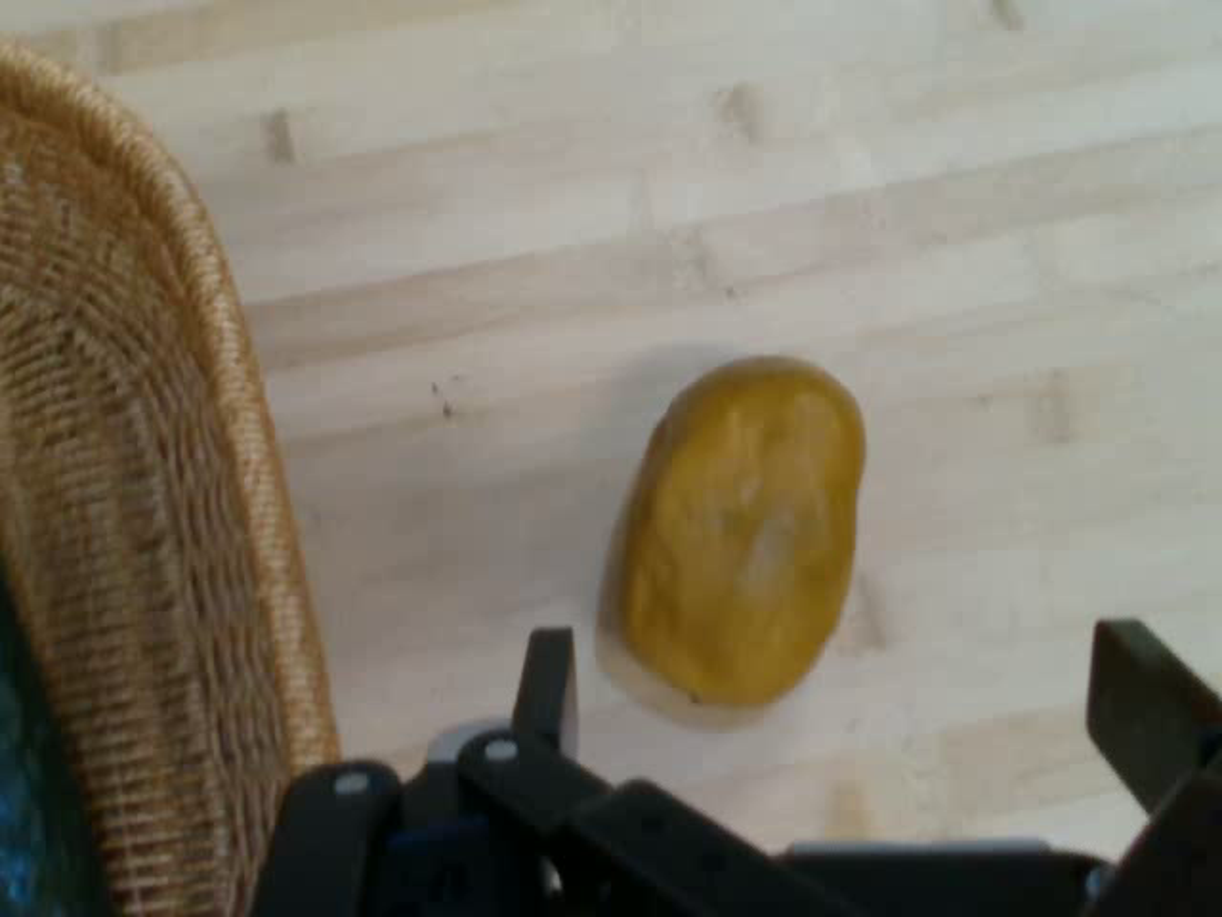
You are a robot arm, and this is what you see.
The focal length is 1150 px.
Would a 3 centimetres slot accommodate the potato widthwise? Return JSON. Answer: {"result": false}
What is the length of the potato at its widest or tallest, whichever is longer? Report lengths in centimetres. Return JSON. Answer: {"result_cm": 9.2}
